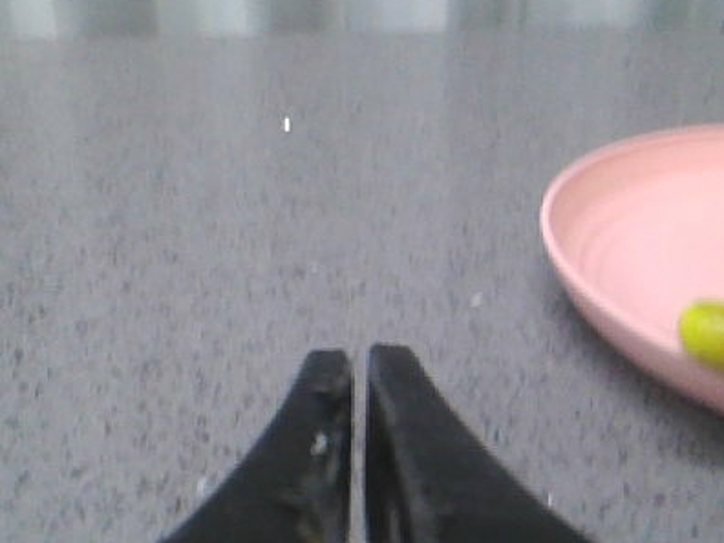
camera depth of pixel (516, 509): 0.077 metres
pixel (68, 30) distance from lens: 0.673 metres
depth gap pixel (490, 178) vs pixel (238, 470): 0.335 metres
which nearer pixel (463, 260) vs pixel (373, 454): pixel (373, 454)
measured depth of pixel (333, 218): 0.379 metres
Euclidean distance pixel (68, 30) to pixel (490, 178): 0.406 metres
